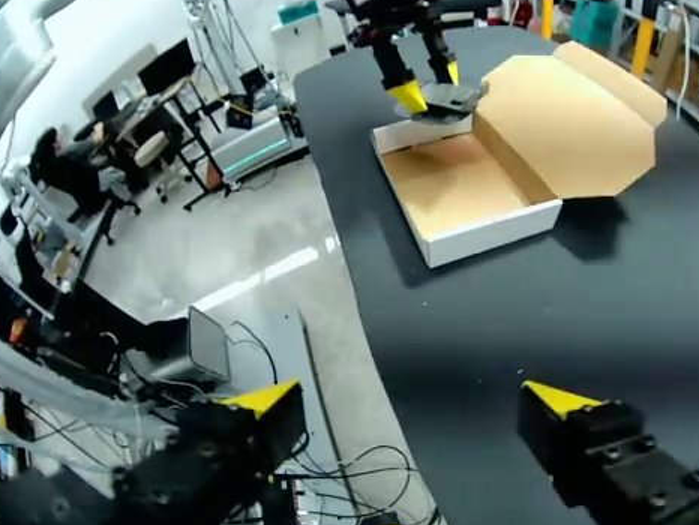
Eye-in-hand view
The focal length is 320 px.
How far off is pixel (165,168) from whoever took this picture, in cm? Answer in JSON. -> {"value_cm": 215.4}
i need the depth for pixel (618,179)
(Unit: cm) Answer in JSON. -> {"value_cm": 20.1}
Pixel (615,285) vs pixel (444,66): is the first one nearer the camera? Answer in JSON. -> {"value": true}
